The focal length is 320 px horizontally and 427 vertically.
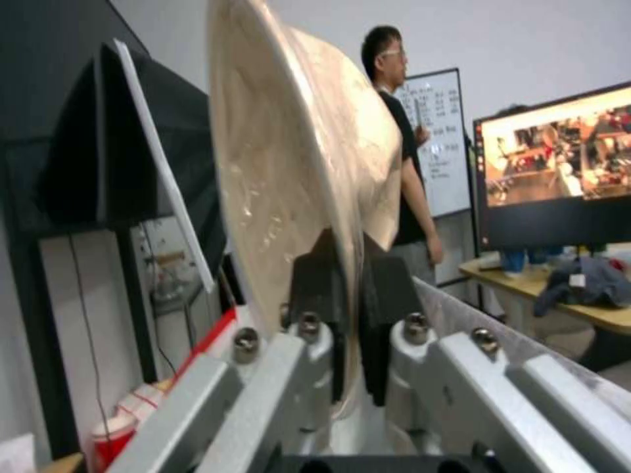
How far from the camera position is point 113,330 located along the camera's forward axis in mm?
965

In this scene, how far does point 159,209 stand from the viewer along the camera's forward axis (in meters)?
1.066

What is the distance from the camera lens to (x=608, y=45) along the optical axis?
2.697 m

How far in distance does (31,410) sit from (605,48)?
3963 millimetres

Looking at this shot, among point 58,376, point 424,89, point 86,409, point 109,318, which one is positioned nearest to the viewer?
point 58,376

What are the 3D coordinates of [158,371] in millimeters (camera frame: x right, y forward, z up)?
(-582, 1172, -377)

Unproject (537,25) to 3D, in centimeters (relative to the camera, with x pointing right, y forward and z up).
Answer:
(183.6, 262.5, 130.5)

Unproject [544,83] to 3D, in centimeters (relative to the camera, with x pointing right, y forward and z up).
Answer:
(191.5, 265.8, 96.1)

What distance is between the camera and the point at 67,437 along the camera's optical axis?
0.683 m

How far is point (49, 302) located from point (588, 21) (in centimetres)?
377.5

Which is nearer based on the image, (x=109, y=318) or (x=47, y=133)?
(x=47, y=133)

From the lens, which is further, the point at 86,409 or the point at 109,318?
the point at 109,318

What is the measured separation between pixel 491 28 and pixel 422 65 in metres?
0.617

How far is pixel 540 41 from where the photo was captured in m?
2.635

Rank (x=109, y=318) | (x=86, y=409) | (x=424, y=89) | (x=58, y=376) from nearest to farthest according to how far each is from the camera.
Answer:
(x=58, y=376) < (x=86, y=409) < (x=109, y=318) < (x=424, y=89)

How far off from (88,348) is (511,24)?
3.211m

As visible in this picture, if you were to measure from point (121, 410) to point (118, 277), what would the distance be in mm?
311

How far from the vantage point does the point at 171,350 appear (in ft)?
4.785

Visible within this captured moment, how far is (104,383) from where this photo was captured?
2.918 feet

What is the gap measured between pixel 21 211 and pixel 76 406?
1.235ft

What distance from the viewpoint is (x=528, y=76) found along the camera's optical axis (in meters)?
2.641

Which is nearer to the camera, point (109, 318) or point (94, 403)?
point (94, 403)

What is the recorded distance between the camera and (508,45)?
2615mm
